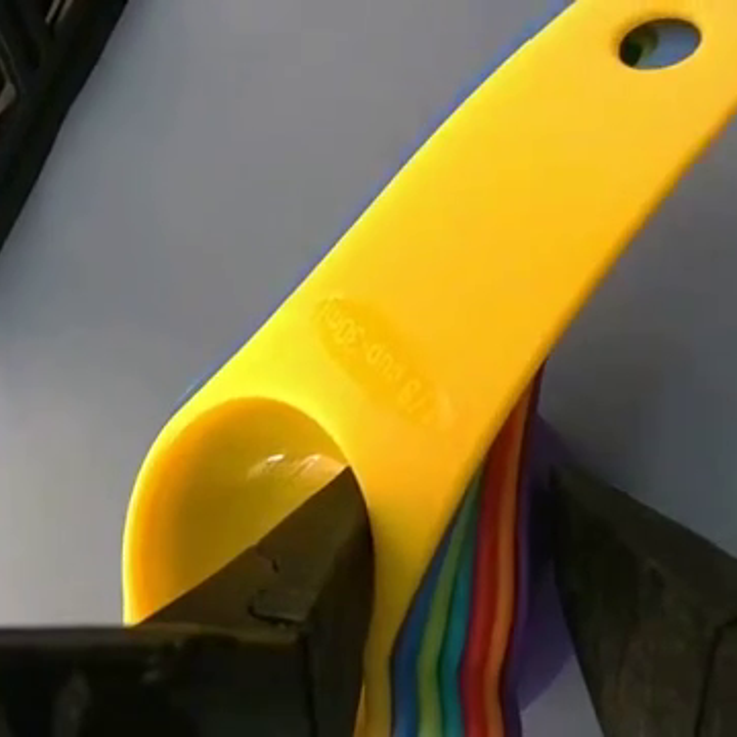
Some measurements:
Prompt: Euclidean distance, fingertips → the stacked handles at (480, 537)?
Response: Around 1.2 centimetres to the stacked handles at (480, 537).

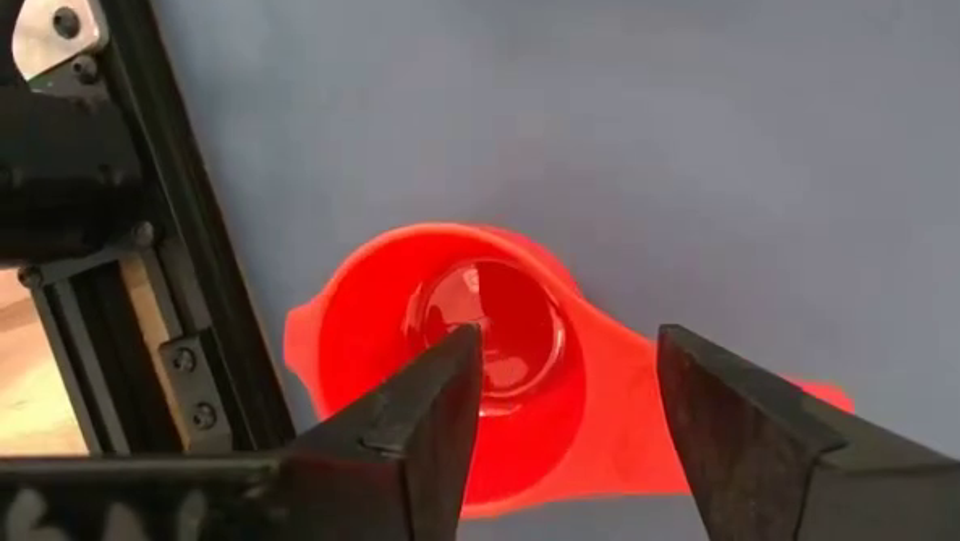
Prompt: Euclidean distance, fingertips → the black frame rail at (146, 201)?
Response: Around 15.6 centimetres to the black frame rail at (146, 201).

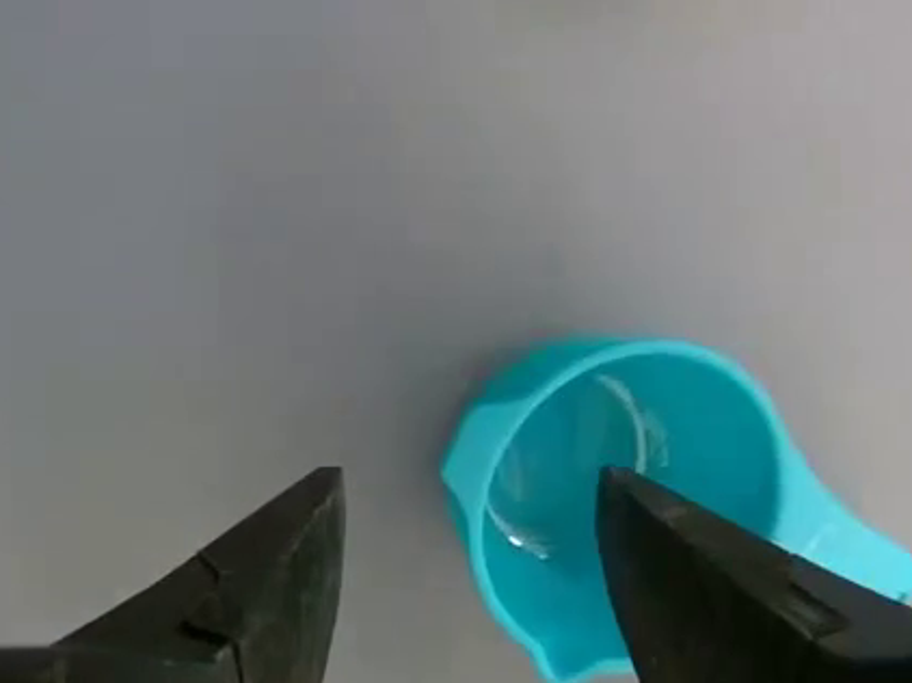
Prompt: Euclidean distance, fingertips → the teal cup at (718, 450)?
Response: Around 7.9 centimetres to the teal cup at (718, 450).

